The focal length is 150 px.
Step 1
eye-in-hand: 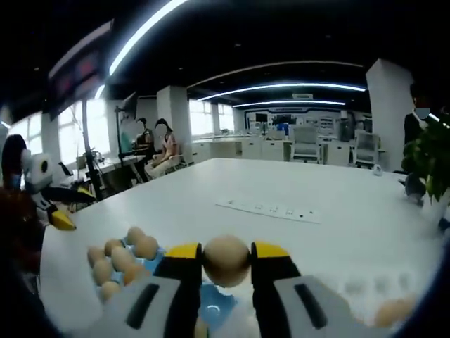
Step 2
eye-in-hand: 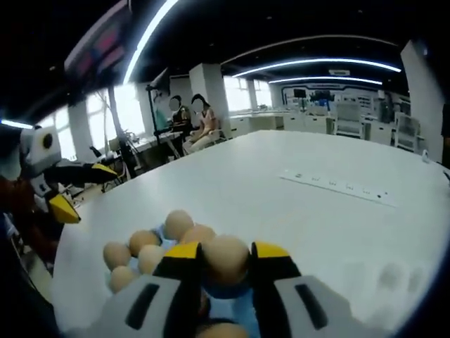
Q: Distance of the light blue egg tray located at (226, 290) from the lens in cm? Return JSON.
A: {"result_cm": 8.7}
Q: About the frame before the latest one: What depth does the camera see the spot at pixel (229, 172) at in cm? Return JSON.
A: {"result_cm": 71.2}
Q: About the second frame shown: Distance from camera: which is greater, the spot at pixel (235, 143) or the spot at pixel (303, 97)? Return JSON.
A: {"result": "spot at pixel (303, 97)"}
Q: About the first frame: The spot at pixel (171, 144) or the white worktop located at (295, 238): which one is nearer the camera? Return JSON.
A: {"result": "white worktop located at (295, 238)"}
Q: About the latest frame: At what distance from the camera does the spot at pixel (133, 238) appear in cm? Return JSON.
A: {"result_cm": 13.9}
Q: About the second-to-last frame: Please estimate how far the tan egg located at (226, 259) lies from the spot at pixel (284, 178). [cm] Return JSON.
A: {"result_cm": 54.1}
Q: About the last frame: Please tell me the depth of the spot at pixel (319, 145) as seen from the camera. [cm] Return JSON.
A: {"result_cm": 49.8}
